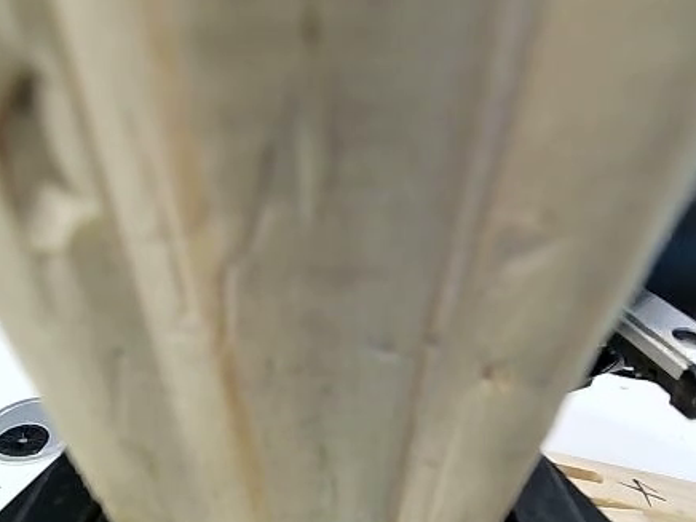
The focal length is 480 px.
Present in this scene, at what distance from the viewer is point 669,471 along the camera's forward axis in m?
0.33

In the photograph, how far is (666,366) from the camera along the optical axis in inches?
4.65

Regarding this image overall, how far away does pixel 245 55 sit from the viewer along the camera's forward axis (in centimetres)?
3.7

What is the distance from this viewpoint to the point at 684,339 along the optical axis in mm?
124

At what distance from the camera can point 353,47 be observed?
0.04 metres

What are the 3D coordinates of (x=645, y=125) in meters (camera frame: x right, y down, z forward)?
(0.022, -0.010, 0.039)

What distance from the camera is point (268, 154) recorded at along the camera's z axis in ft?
0.13

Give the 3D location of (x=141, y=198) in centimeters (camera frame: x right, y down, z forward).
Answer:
(-1.6, -0.5, 3.8)

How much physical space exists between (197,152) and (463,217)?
22 millimetres

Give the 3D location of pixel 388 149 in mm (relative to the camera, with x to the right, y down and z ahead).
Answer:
(3, -9, 40)

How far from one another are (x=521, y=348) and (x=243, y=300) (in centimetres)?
2.6

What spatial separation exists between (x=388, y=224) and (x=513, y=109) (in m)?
0.01

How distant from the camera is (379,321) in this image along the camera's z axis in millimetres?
45

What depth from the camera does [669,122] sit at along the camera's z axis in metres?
0.04

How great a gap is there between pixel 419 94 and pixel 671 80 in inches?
0.69

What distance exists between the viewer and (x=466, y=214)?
42mm
